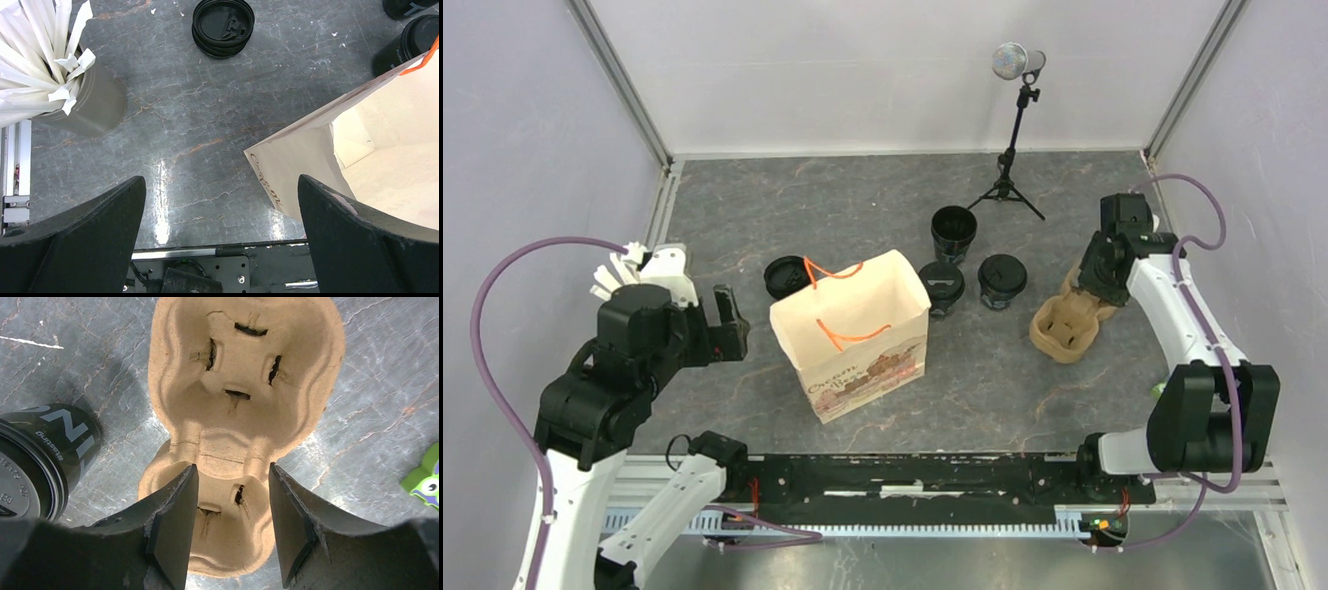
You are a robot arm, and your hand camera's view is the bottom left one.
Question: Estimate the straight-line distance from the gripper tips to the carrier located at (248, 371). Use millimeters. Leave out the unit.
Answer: 85

